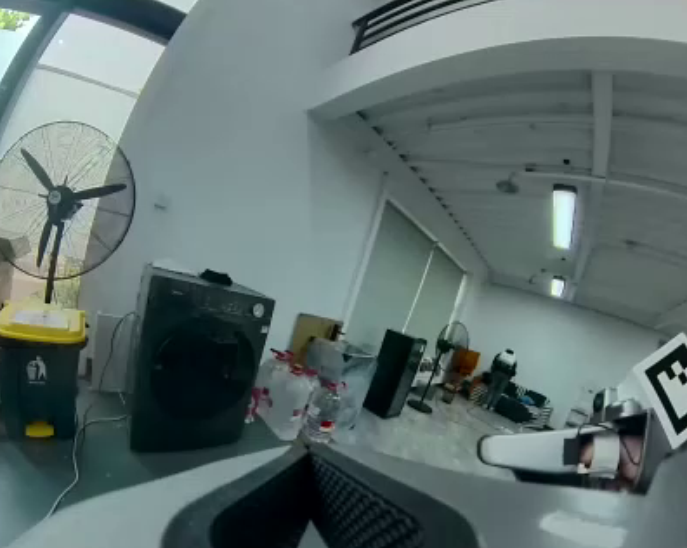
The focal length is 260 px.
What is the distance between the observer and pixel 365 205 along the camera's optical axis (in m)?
2.82

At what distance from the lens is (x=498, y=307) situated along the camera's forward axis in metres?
5.79

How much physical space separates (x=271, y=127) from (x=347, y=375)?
2.14 metres

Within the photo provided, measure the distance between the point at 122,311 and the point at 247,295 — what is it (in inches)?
38.68

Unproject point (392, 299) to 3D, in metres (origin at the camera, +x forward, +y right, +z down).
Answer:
(3.756, 0.711, 0.350)

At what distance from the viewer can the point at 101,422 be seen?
33.67 inches

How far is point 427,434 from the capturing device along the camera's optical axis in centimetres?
282.1

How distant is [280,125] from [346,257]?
137.9 centimetres

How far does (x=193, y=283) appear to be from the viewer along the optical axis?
95.1cm

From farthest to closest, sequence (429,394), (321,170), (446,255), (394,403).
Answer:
(446,255) → (429,394) → (394,403) → (321,170)

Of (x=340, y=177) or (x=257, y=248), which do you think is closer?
(x=257, y=248)

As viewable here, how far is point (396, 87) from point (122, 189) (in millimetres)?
1777

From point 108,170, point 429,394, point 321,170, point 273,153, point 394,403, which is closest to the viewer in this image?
point 108,170

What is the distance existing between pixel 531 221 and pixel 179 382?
13.097 ft

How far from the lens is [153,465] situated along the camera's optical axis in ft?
2.57

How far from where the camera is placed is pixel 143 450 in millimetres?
817

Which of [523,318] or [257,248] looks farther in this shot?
[523,318]

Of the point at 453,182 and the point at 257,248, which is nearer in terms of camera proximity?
the point at 257,248

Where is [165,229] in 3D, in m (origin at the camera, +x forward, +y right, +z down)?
(1.486, -1.142, -0.330)

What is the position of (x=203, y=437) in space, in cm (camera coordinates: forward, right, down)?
(103.9, -69.9, 82.6)

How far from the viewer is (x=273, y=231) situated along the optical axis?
2.08m

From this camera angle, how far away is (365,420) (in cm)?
268.5

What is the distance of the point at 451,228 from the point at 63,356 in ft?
15.61
